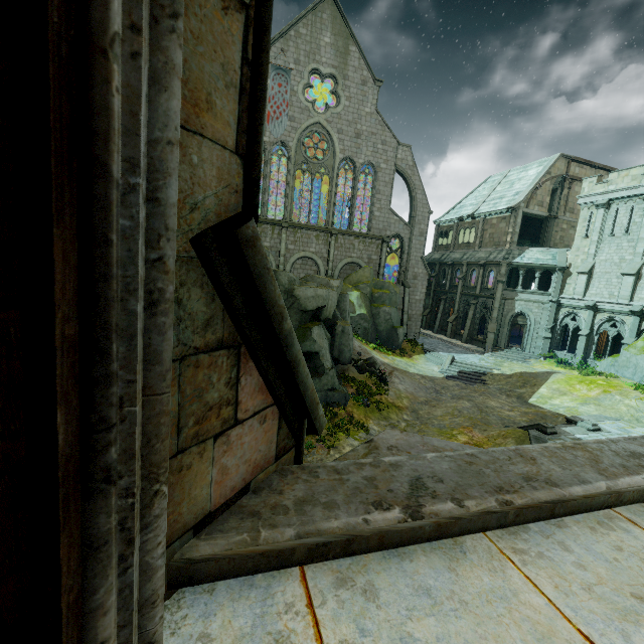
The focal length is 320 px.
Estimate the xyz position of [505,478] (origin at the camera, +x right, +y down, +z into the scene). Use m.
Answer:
(1.42, 1.21, 2.49)

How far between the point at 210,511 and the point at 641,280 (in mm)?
34109

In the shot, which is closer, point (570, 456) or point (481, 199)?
point (570, 456)

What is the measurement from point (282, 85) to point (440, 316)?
2963 cm

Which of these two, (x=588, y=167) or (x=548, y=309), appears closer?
(x=548, y=309)

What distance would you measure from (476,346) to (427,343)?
17.1ft

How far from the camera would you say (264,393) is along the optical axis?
2.02m

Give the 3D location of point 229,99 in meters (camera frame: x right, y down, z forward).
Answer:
(-0.41, -0.98, 1.42)

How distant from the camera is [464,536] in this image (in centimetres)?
217

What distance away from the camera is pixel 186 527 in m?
1.61

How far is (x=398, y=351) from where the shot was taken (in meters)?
30.5

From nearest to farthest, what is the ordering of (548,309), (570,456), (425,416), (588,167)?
(570,456), (425,416), (548,309), (588,167)

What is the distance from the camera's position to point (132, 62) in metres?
0.62

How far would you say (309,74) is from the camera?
29062mm

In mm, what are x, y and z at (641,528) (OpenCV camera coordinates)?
(2407, 1558, 2426)

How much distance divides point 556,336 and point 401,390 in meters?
19.2

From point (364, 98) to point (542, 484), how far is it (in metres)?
36.3

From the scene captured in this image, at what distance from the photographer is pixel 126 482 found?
756 mm

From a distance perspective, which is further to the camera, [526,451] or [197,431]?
[526,451]

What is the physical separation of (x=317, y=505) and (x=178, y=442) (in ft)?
3.28

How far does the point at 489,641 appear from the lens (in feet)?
5.05

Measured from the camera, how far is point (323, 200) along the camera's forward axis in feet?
174

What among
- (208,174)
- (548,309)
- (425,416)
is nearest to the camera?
(208,174)
